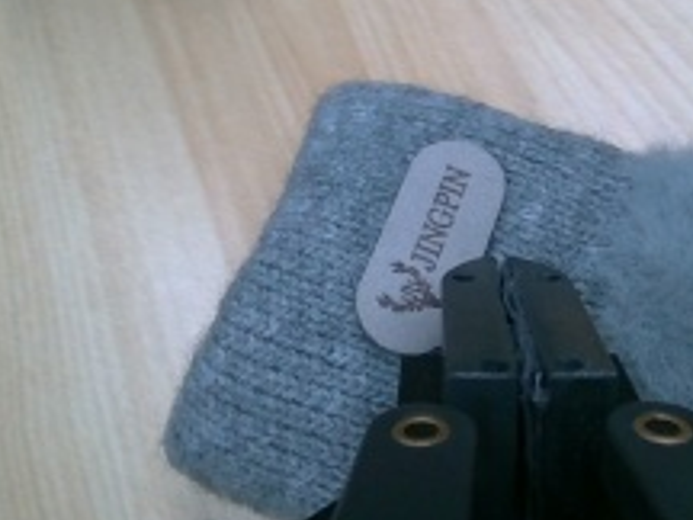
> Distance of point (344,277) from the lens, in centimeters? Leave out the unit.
14.3
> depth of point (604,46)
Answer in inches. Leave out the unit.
6.2
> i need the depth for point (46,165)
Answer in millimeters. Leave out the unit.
181
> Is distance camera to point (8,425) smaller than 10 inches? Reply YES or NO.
YES
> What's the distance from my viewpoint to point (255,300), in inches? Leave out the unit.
5.7
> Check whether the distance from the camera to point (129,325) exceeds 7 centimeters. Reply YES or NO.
YES
